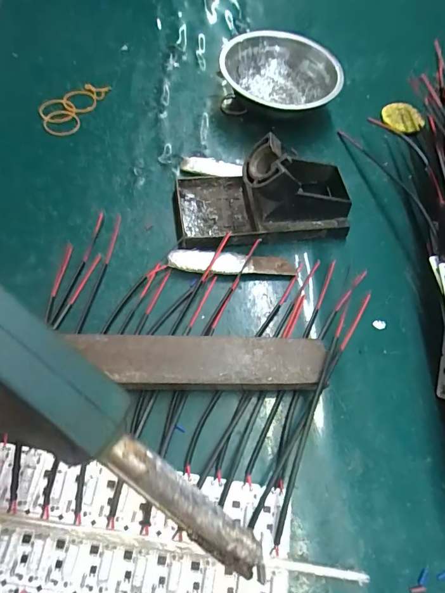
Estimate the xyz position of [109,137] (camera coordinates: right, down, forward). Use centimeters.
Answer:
(-11.0, -15.5, 39.0)

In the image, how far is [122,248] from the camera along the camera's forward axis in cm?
33.6

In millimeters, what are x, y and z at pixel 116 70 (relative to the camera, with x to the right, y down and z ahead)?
(-122, -261, 461)

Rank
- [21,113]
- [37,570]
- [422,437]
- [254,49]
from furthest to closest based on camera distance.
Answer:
[254,49], [21,113], [422,437], [37,570]

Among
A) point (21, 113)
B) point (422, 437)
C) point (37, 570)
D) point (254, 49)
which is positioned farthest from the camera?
point (254, 49)

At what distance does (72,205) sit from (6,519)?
24.0cm

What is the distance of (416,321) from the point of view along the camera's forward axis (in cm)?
32.7

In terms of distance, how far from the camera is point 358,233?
36.0cm

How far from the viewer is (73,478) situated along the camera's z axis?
251mm

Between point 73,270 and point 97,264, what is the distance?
0.063ft

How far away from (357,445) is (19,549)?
219 millimetres

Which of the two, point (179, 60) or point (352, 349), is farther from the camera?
point (179, 60)

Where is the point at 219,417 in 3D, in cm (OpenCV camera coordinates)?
(-0.2, 8.4, 27.8)

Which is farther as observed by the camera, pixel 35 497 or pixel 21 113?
pixel 21 113

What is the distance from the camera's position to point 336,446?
0.904ft

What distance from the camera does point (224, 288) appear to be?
12.75 inches

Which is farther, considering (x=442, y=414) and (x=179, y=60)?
(x=179, y=60)

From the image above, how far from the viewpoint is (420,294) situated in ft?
1.115

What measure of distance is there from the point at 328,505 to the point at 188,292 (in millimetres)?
180

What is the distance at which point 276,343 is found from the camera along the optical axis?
28.9 cm

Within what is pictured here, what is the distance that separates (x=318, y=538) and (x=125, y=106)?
412 mm

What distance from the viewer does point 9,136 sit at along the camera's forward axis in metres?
0.380

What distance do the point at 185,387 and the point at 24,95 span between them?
1.151 feet
